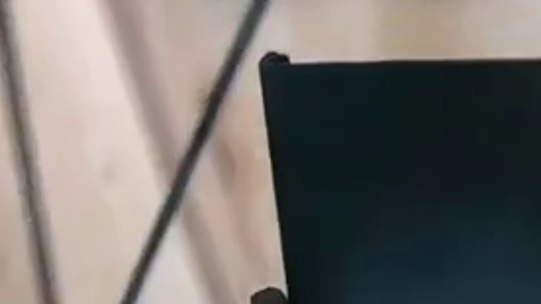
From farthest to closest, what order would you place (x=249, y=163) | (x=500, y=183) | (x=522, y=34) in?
(x=249, y=163) > (x=522, y=34) > (x=500, y=183)

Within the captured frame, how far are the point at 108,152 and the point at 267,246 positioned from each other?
0.162 feet

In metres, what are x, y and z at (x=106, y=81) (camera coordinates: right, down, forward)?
(-0.041, -0.018, 0.177)

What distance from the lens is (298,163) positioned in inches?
3.56

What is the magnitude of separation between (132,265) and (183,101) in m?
0.05

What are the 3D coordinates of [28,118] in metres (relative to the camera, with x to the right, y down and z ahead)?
(-0.063, -0.008, 0.185)

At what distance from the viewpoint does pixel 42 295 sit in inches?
7.75

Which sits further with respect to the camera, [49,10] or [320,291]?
[49,10]

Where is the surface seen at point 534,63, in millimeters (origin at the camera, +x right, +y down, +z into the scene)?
(34, -12, 79)

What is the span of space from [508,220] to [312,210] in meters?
0.03

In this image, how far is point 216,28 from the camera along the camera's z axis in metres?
0.17

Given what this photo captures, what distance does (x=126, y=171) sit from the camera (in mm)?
182

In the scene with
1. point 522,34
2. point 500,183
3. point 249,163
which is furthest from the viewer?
point 249,163

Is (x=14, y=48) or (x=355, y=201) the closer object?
(x=355, y=201)

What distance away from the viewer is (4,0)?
179 millimetres

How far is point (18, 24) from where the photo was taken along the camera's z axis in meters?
0.18

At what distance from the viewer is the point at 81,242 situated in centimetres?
19.0

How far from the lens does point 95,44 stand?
0.17m

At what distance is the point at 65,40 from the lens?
17.7cm

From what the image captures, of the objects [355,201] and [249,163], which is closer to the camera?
[355,201]

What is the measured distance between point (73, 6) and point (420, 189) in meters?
0.12

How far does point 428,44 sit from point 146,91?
74mm
